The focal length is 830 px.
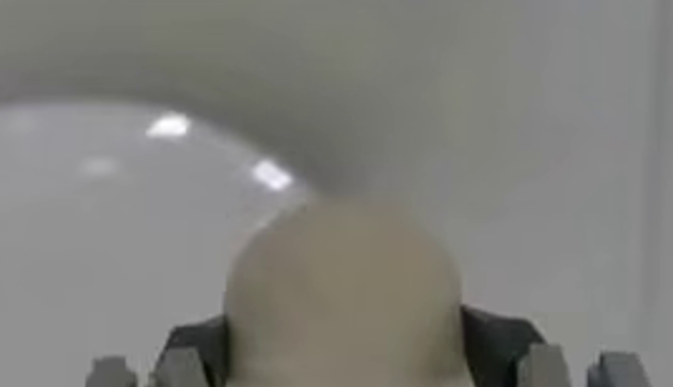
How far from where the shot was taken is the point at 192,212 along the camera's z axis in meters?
0.386

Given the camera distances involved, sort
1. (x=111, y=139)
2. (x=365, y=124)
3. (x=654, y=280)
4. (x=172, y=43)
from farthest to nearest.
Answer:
(x=654, y=280), (x=365, y=124), (x=172, y=43), (x=111, y=139)

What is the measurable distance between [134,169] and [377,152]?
0.432 feet

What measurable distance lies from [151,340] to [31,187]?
0.090 m

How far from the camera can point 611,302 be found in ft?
1.635

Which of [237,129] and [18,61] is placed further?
[237,129]

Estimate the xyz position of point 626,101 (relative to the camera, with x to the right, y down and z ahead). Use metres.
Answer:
(0.175, -0.056, 0.502)

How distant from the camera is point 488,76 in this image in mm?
465

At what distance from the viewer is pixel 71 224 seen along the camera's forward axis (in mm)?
369

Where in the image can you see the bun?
[340, 302]

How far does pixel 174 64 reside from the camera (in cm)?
39.5

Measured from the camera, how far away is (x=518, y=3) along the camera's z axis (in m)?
0.472

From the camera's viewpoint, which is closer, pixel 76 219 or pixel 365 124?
pixel 76 219

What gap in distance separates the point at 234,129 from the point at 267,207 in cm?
4.5

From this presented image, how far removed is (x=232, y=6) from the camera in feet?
1.334

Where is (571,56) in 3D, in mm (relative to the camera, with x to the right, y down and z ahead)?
(138, -81, 487)

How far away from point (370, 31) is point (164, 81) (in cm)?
11.4

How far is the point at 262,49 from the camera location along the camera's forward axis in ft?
1.354
